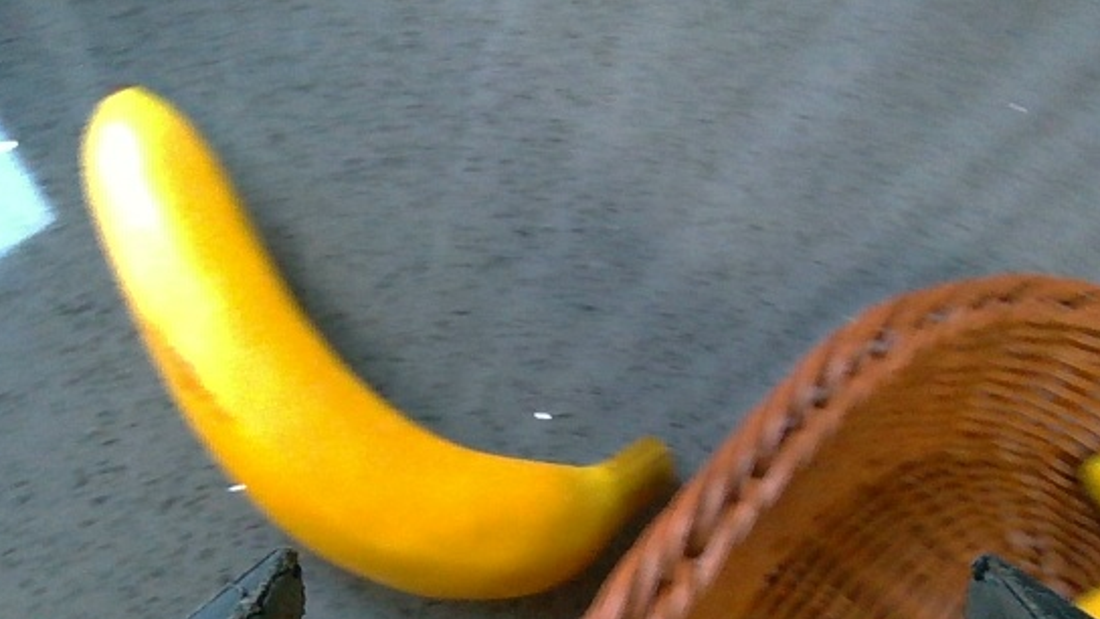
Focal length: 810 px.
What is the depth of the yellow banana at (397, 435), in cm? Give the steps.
Actual size ≈ 14.9 cm
Edge pixels: (97, 228), (585, 564)
Size in pixels = √((585 − 97)² + (564 − 228)²) = 592 px
Depth = focal length × actual size / size in pixels = 810 × 14.9 / 592 = 20.4 cm
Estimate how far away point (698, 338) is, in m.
0.26
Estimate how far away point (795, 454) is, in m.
0.18
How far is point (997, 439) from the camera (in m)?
0.26
